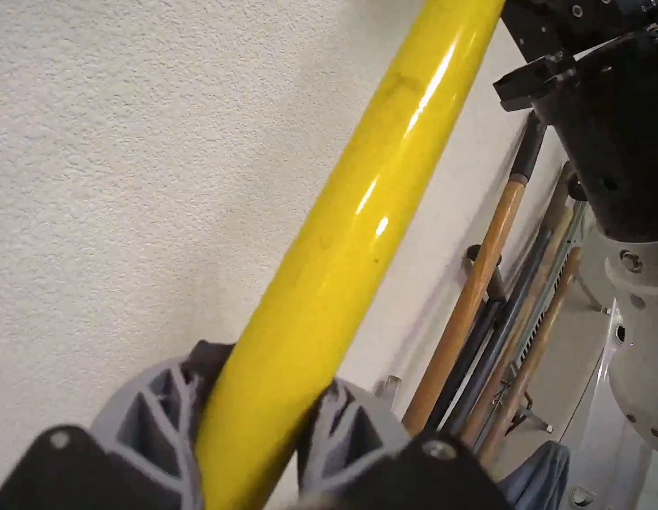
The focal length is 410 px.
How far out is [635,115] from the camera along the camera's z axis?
0.501 feet

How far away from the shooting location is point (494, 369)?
0.896 meters

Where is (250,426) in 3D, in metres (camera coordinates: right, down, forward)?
(-0.019, 0.043, 0.101)

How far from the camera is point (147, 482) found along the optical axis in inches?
2.65

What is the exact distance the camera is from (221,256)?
0.371 meters

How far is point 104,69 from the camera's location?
246 mm

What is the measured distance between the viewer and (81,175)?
25.5 centimetres

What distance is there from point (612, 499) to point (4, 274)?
0.940 meters

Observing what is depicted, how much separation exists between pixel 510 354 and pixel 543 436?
2.161 metres

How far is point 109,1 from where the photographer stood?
234 mm

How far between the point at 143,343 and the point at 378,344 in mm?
404

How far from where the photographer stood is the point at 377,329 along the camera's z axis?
0.638 m

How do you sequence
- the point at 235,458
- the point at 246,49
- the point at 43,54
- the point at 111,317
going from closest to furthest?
the point at 235,458 < the point at 43,54 < the point at 111,317 < the point at 246,49

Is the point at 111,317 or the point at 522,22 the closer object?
the point at 522,22

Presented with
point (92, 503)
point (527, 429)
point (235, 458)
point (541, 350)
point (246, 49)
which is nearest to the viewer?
point (92, 503)

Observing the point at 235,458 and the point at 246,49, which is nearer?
the point at 235,458

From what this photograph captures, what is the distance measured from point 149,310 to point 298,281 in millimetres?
266

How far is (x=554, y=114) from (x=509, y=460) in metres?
2.953

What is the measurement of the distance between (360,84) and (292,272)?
386 mm

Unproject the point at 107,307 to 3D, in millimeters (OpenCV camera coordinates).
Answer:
(-171, 42, 298)

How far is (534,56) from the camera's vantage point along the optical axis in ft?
0.610

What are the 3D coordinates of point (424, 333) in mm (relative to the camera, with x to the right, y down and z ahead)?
(177, 143, 776)

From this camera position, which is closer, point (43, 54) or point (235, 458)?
point (235, 458)
